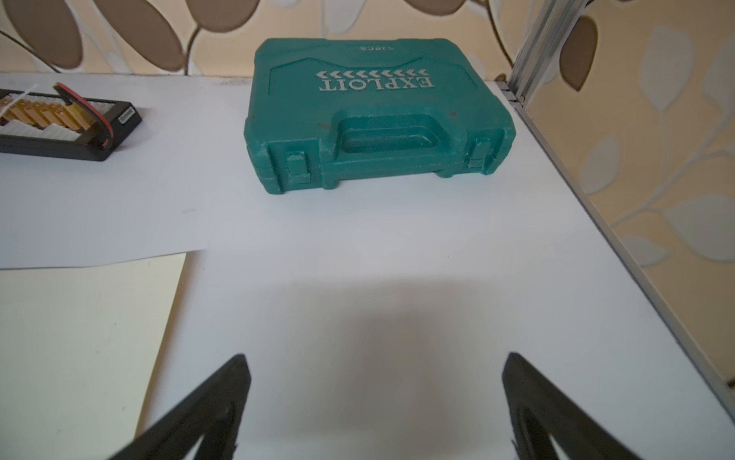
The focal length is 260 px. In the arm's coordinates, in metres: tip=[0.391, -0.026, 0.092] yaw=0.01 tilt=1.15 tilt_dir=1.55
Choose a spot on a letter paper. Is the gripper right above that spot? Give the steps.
Letter paper: pixel (79, 338)
Spot straight below the gripper: (364, 403)
Offset right in the image ≈ -0.177 m
Offset up in the image ≈ 0.029 m
Image right, in the arm's axes = (cos(yaw), sin(yaw)) = (cos(0.01), sin(0.01)) = (1.000, 0.010)
Image up, in the arm's axes = (-sin(yaw), cos(yaw)) = (-0.010, 1.000)
Move = offset right · image right + offset up · image up = -0.177 · (1.000, 0.010) + 0.029 · (-0.010, 1.000) = (-0.177, 0.027) m
Target = tip + move = (0.391, -0.026) + (-0.177, 0.027) = (0.214, 0.001) m
Distance to move = √((-0.177)² + 0.027²) = 0.179 m
Lined up (within 0.02 m)? 0.179 ≥ 0.02, so no
